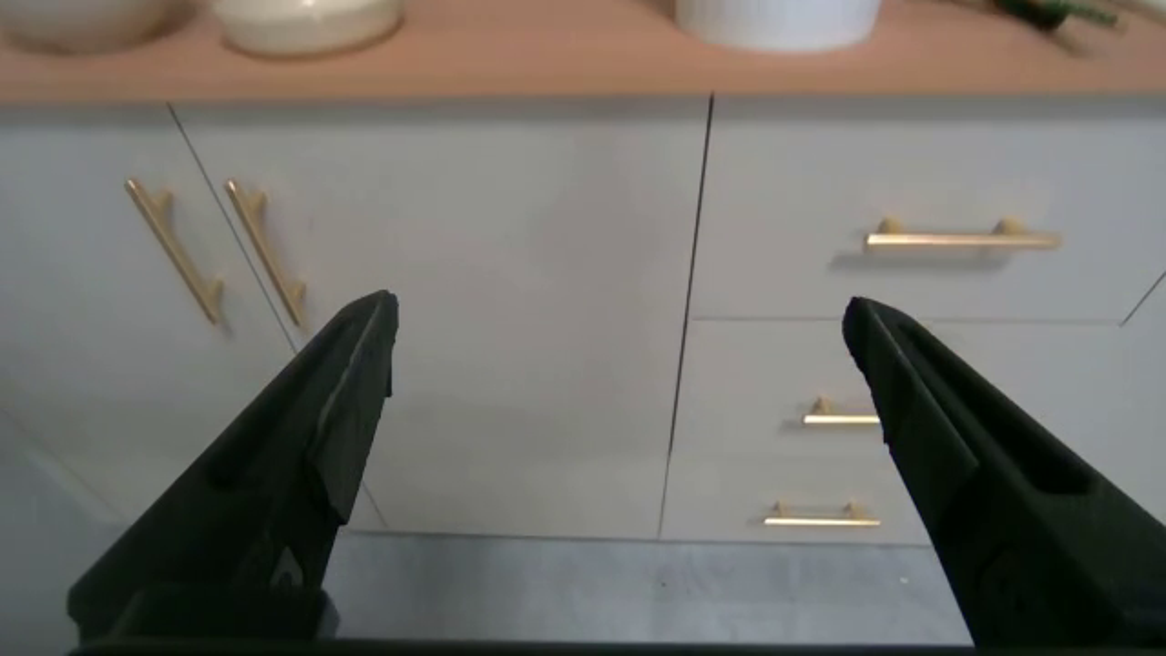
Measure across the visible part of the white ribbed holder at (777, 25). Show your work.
True size ≈ 13.0 cm
Edges: (680, 25), (873, 25)
Apparent size = 873 − 680 = 193 px
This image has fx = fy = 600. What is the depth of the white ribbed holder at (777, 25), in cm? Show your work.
Depth = focal length × true size / apparent size = 600 × 13.0 / 193 = 40.4 cm
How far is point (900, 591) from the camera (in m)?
0.884
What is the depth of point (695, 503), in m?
0.784
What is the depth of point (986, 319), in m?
0.546
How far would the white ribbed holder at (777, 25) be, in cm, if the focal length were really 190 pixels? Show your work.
Depth = focal length × true size / apparent size = 190 × 13.0 / 193 = 12.8 cm
